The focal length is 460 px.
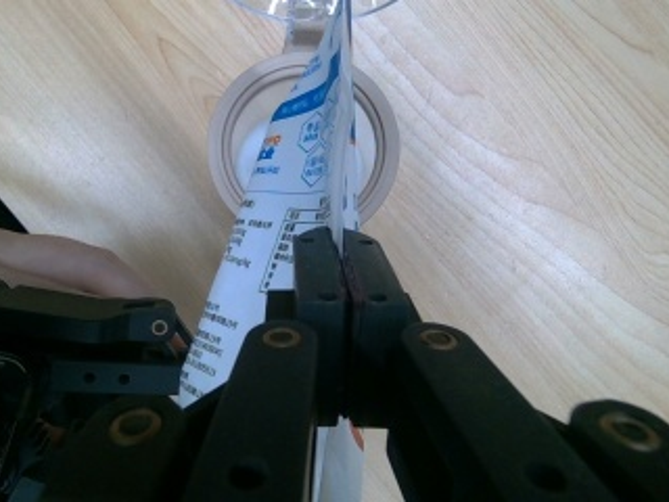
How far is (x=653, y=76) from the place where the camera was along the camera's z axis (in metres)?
0.295

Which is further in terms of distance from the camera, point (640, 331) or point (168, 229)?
point (640, 331)

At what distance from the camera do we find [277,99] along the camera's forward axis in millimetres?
191

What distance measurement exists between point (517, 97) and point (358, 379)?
10.19 inches

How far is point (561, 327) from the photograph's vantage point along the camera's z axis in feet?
0.964

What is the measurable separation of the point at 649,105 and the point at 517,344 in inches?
6.57

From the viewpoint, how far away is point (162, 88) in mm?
270

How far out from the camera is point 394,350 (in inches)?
3.11

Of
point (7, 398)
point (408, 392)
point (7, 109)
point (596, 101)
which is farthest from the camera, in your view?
point (596, 101)

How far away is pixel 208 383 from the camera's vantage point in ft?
0.419

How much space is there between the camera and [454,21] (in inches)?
11.17

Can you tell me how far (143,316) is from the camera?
13.3cm

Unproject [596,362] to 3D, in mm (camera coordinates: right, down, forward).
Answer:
(162, 70, 296)

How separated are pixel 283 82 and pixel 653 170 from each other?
243 mm

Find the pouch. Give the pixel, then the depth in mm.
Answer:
(291,197), 145 mm

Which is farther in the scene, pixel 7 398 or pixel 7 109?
pixel 7 109

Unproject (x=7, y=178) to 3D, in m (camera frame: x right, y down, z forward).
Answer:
(-0.203, -0.045, 0.263)

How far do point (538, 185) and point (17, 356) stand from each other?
28.2 centimetres
